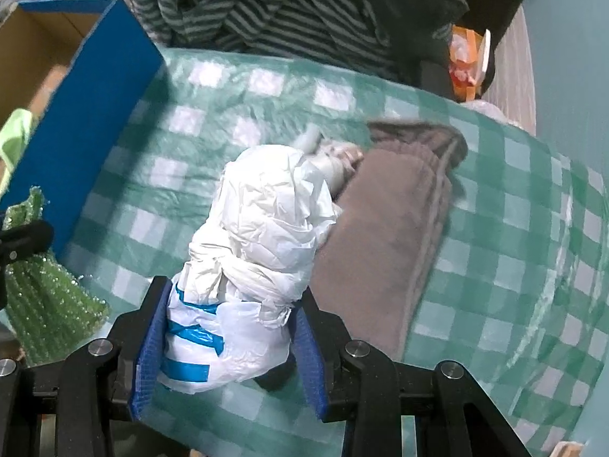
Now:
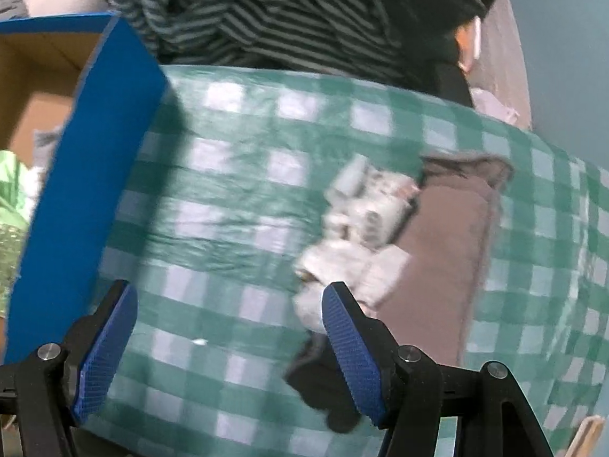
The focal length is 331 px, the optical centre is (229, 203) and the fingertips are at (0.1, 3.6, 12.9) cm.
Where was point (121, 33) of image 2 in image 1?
[118, 13]
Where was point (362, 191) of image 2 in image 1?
[312, 156]
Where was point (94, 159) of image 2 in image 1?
[87, 113]
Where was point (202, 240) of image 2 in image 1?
[168, 190]
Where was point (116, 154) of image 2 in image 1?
[108, 116]
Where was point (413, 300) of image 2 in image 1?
[346, 257]
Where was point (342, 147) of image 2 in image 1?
[302, 119]
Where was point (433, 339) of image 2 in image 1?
[371, 306]
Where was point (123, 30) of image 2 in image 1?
[120, 11]
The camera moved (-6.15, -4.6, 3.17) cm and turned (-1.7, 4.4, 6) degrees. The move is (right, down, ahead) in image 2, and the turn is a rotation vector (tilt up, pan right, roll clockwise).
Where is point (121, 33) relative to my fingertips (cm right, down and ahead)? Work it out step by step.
Same point in image 1: (118, 13)
Lens distortion: too large to triangulate
Depth by eye: about 22.0 cm
Right of the camera: about -8.2 cm
Down from the camera: about -13.1 cm
From the fingertips = (right, down, depth) - fingertips = (-8.2, -13.1, 22.0) - (0.1, 3.6, 12.9) = (-8.3, -16.7, 9.1) cm
If I closed now, would that point be between the fingertips? no
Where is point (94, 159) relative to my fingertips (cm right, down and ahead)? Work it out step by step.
Same point in image 1: (87, 113)
Lens distortion: too large to triangulate
Depth by eye: about 24.5 cm
Right of the camera: about -10.6 cm
Down from the camera: about -3.5 cm
From the fingertips = (right, down, depth) - fingertips = (-10.6, -3.5, 24.5) - (0.1, 3.6, 12.9) = (-10.7, -7.1, 11.6) cm
If I closed now, would that point be between the fingertips? no
